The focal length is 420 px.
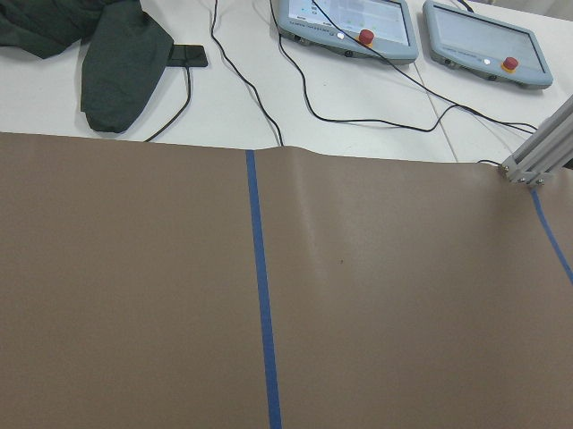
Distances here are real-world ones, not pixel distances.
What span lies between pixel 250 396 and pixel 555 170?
508 millimetres

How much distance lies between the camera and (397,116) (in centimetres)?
78.9

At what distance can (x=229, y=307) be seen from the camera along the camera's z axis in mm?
392

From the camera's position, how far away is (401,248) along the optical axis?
479 millimetres

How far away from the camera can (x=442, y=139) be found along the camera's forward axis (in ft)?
2.57

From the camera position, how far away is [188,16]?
796 mm

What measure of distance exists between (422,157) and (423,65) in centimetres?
27.6

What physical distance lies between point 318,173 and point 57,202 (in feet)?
0.94

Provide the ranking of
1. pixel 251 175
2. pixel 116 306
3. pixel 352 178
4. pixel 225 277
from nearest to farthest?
1. pixel 116 306
2. pixel 225 277
3. pixel 251 175
4. pixel 352 178

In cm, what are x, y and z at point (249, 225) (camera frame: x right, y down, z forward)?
(-4.0, 1.0, 44.6)

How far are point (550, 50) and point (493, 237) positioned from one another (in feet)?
2.76

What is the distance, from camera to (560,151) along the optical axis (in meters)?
0.54

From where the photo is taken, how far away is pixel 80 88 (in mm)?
632

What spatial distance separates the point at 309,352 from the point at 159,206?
211mm

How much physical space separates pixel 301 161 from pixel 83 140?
248 mm

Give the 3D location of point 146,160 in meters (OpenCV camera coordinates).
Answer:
(-0.155, -0.062, 0.460)

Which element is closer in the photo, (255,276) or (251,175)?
(255,276)

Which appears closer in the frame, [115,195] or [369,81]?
[115,195]

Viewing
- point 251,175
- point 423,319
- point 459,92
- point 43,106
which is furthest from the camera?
point 459,92

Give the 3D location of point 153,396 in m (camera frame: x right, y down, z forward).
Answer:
(-0.108, 0.146, 0.337)

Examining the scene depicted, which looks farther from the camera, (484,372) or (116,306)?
(484,372)

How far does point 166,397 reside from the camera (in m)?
0.34

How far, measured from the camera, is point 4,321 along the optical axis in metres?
0.34
